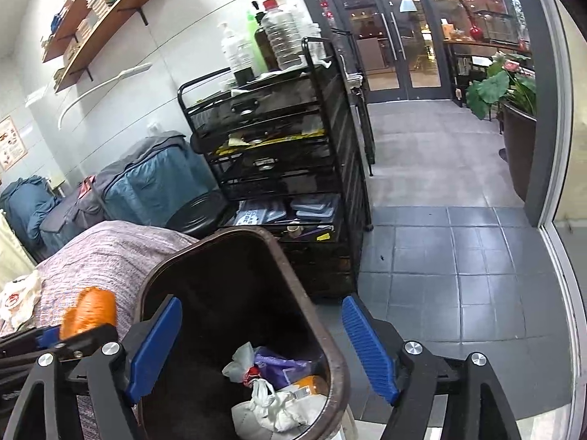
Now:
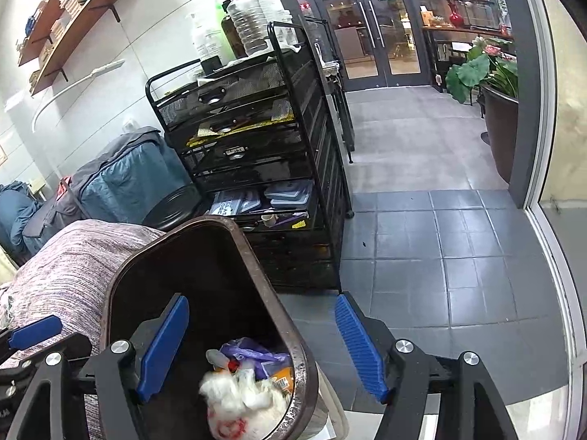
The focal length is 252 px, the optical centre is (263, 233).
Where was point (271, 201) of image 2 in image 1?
[297, 212]
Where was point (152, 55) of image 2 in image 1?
[179, 60]
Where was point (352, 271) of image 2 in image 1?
[369, 284]
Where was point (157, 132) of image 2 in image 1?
[182, 136]
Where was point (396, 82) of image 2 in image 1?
[417, 95]
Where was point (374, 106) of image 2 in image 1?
[395, 119]
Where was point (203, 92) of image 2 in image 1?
[237, 103]
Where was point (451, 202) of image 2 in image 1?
[467, 219]
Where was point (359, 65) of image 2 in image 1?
[379, 76]
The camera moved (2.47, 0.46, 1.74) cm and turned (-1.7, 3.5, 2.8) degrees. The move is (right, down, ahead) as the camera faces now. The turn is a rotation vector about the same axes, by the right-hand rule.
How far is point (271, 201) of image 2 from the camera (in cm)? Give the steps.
Same point in image 1: (297, 212)
Lens distortion: small
Corrected for the turn = (297, 212) rotated by (1.7, -3.5, -2.8) degrees = (280, 203)
Disparity in x = 280 - 271 = 9 px, too small to triangulate
Estimated depth ~ 64.3 cm
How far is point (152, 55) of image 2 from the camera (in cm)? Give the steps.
Same point in image 1: (179, 60)
Lens distortion: too large to triangulate
Estimated depth ~ 86.1 cm
